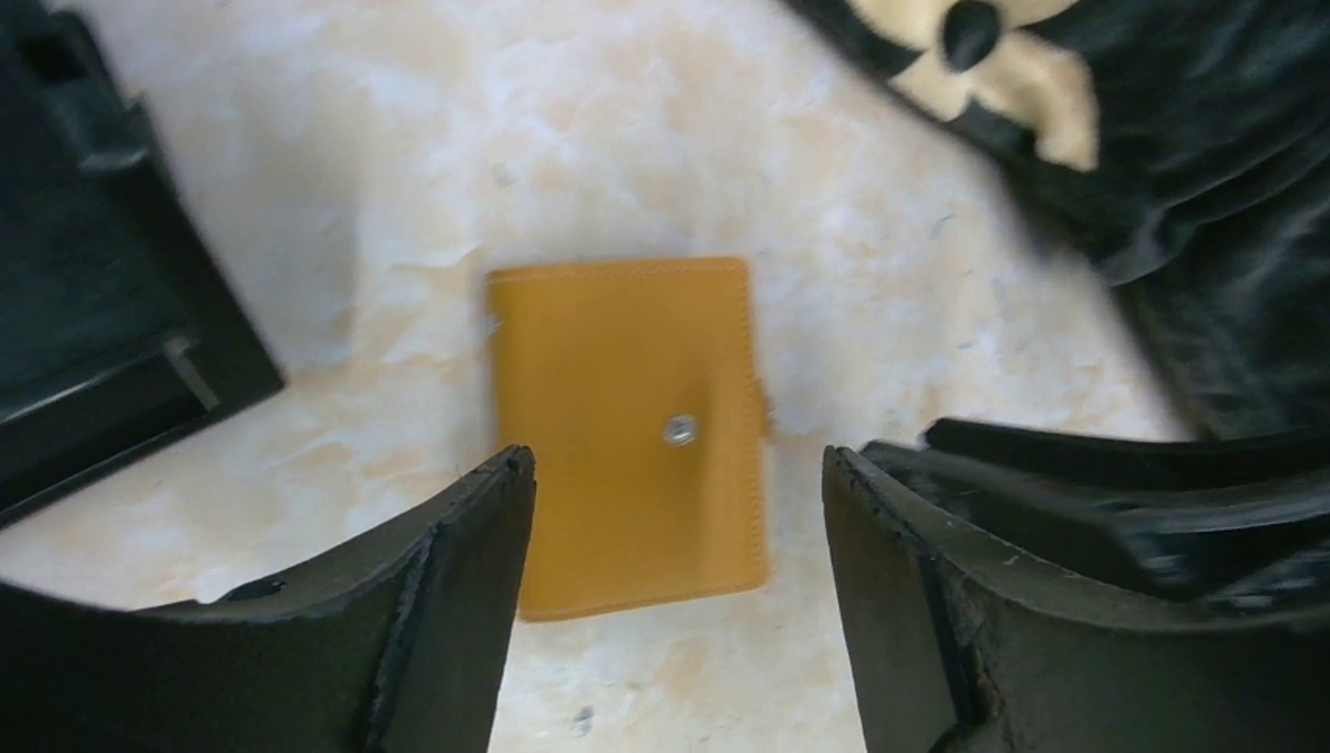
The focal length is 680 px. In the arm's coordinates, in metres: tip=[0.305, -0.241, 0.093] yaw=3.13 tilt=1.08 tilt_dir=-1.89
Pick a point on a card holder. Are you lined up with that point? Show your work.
Card holder: pixel (629, 400)
Where the gripper would land if lowered straight down: (580, 464)
Offset right in the picture ≈ 0.013 m
Offset up in the picture ≈ 0.018 m
Picture right, in the arm's axes = (cos(yaw), sin(yaw)) = (cos(3.13), sin(3.13)) = (-1.000, 0.012)
Picture up, in the arm's axes = (-sin(yaw), cos(yaw)) = (-0.012, -1.000)
Move = offset right × picture right + offset up × picture up = 0.013 × (-1.000, 0.012) + 0.018 × (-0.012, -1.000) = (-0.013, -0.018) m
Target = tip + move = (0.305, -0.241) + (-0.013, -0.018) = (0.292, -0.259) m
Length of the move = √((-0.013)² + (-0.018)²) = 0.022 m
Lined up (within 0.02 m)? 0.022 ≥ 0.02, so no
